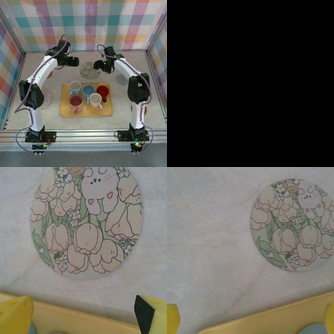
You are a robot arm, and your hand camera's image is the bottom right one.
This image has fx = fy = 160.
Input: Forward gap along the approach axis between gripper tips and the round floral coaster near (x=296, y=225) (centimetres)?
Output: ~22.7 cm
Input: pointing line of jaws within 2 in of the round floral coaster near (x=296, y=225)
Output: no
